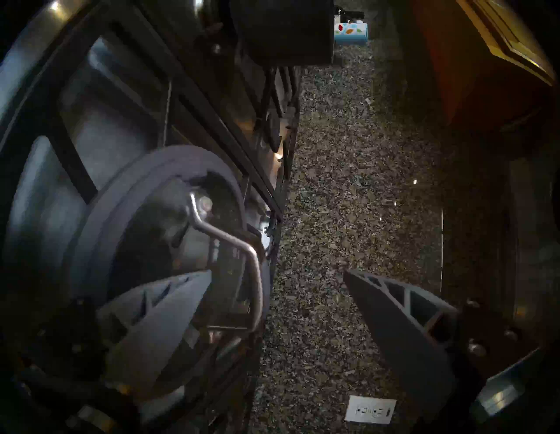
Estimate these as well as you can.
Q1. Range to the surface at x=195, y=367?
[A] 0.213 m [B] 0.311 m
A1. A

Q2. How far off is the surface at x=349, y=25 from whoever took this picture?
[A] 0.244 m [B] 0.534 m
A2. B

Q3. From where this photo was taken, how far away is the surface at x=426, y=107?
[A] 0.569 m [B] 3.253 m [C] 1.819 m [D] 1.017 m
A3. A

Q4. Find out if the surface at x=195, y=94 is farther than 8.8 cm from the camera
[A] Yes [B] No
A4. A

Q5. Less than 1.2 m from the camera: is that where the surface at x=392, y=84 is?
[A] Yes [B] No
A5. A

